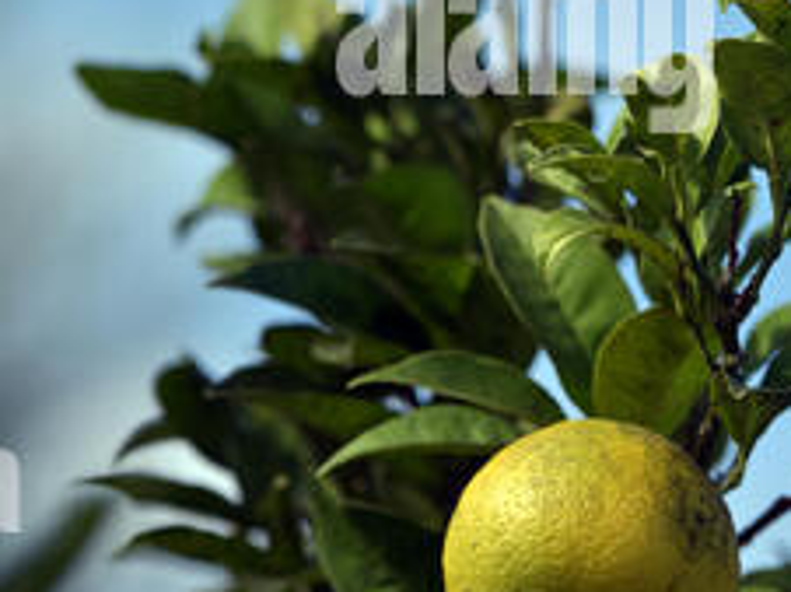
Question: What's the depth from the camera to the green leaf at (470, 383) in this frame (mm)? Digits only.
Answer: 795

